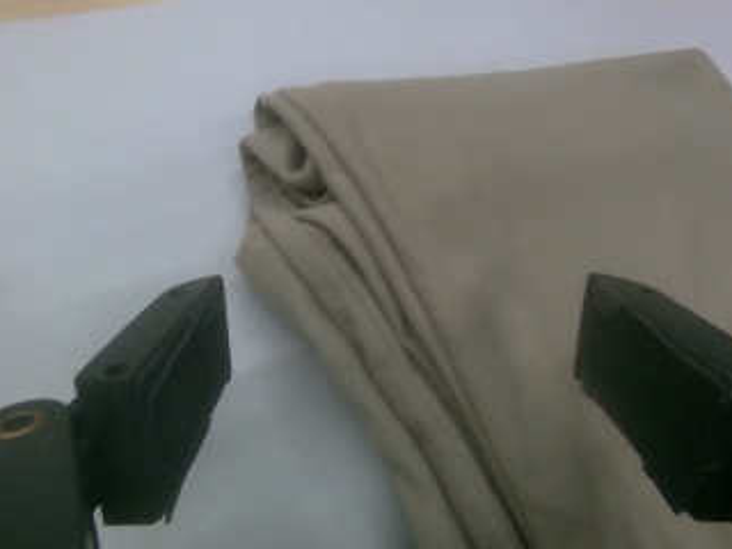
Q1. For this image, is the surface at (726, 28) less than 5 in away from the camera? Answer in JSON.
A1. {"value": false}

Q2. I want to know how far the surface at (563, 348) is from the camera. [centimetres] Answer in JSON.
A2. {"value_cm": 10.9}

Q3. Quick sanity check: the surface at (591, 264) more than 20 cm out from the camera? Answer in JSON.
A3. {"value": false}

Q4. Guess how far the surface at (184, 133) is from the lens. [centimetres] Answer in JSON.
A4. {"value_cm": 16.4}

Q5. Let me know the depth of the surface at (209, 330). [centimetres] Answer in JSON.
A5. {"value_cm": 8.9}

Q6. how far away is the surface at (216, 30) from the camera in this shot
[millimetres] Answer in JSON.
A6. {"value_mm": 190}

